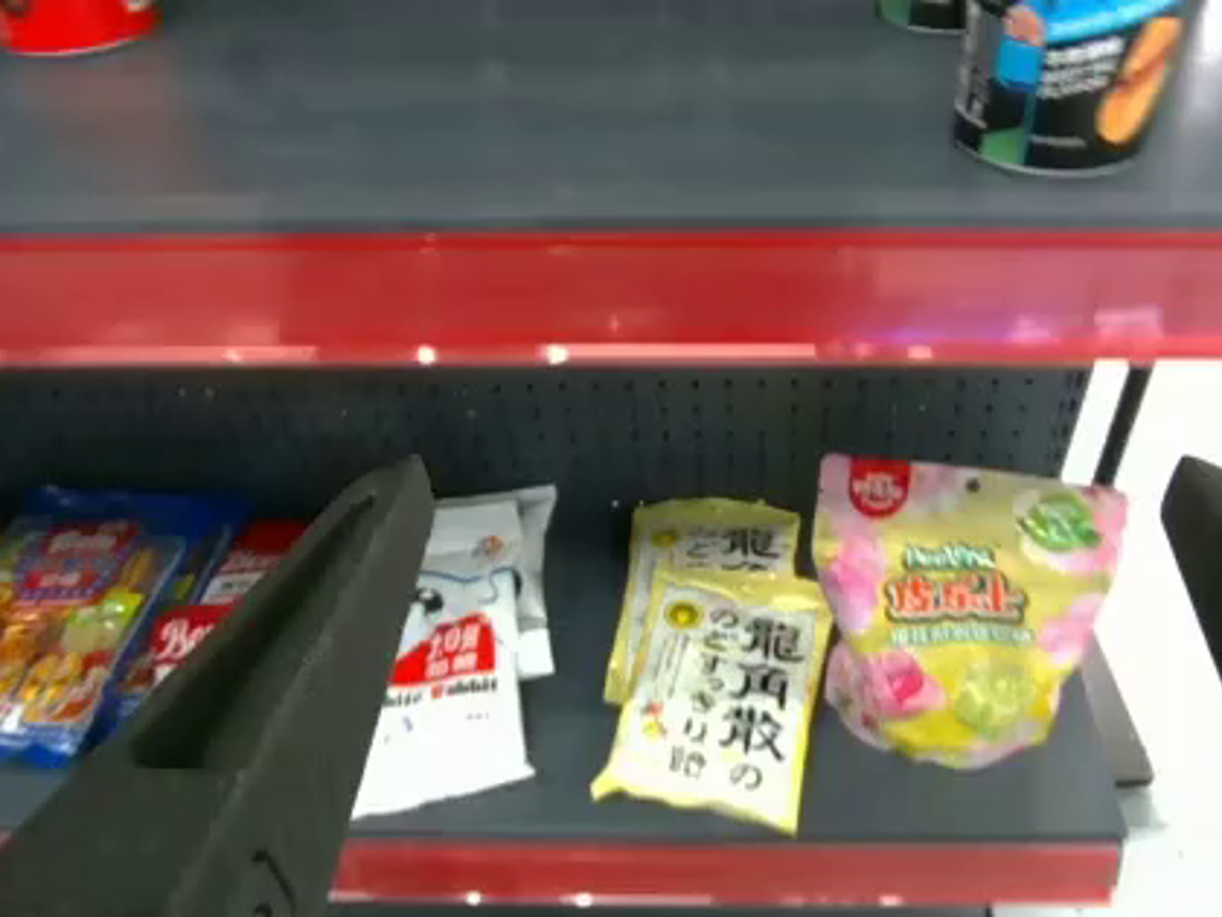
How far does the pink-green bag lie from the point of view of this shot in cm? 56.4 cm.
I'm wondering whether the pink-green bag is less wide than 7 cm. No.
